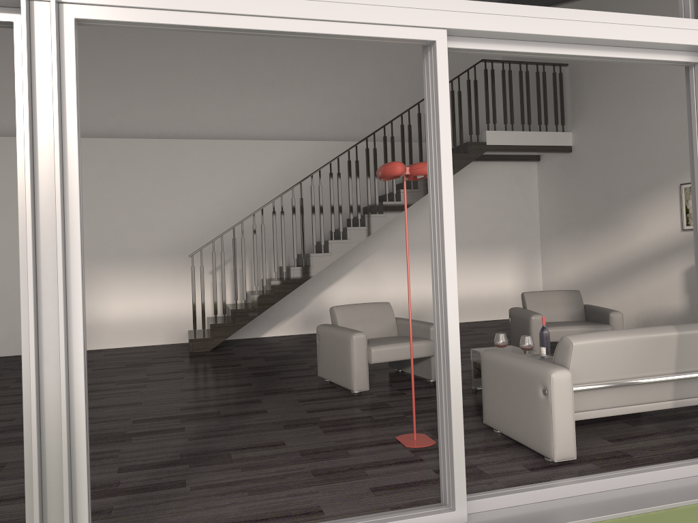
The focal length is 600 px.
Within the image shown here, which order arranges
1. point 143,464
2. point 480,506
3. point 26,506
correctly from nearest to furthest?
point 26,506 → point 480,506 → point 143,464

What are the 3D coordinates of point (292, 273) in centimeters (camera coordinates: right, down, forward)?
(-78, 48, 829)

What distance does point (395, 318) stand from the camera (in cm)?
609

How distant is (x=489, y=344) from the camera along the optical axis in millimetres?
7617

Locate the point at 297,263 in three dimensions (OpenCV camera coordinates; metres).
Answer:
(-0.79, 0.40, 9.26)

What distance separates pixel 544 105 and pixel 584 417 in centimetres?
692

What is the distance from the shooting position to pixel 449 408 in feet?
8.79

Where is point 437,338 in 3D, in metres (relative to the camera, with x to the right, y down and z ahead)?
(0.41, 0.46, 2.78)

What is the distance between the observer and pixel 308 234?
9385 mm

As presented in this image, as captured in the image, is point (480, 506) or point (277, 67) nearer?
point (480, 506)

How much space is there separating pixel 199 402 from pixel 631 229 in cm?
628

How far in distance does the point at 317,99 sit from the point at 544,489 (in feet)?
28.2

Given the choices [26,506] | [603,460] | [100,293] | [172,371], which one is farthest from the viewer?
[100,293]

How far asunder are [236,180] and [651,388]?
6.75m

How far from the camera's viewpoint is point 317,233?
9.43 meters

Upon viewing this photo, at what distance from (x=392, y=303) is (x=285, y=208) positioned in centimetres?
230

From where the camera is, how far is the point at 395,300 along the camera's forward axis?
9.73 meters

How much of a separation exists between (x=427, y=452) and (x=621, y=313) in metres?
3.34

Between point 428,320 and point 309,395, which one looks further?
point 428,320

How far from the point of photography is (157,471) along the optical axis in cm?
351

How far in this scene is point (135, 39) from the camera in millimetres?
9751

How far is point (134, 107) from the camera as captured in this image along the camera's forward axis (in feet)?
31.9
